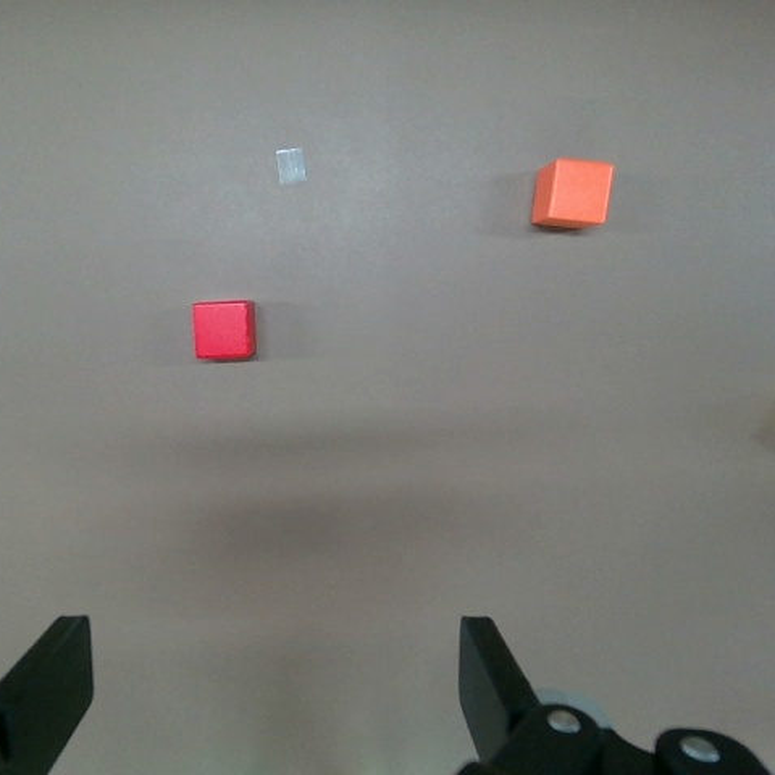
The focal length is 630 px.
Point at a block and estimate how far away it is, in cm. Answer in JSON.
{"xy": [572, 192], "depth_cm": 52.2}
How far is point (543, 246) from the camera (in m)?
0.576
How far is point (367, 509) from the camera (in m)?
0.625
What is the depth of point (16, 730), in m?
0.116
